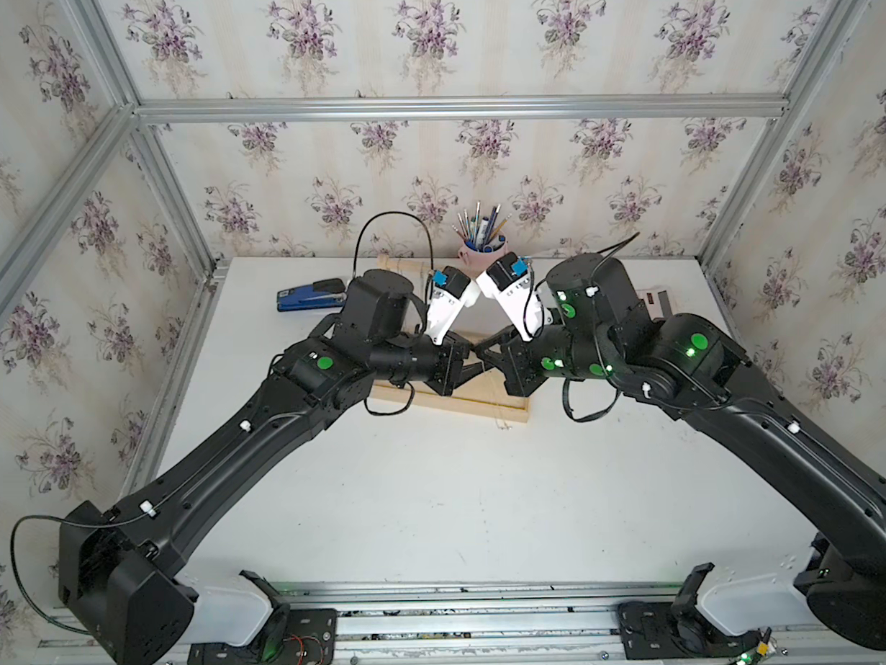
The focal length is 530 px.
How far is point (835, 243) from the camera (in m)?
0.902
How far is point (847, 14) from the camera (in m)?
0.833
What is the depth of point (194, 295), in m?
1.209
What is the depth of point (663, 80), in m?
0.965
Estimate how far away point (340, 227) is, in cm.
119.2
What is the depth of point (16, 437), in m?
0.723
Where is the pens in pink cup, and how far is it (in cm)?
(481, 233), 113.7 cm
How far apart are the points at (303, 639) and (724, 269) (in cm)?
113.2
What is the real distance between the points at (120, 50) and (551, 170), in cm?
81.4
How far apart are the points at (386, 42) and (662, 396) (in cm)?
76.3
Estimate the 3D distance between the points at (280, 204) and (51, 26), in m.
0.471
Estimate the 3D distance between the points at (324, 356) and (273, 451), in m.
0.123
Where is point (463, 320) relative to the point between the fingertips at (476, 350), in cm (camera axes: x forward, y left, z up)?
-3.0, 1.7, 3.8
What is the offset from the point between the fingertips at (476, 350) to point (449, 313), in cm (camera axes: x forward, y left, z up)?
-3.2, 3.5, 4.6
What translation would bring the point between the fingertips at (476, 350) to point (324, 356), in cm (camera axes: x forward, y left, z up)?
-12.1, 16.4, 0.2
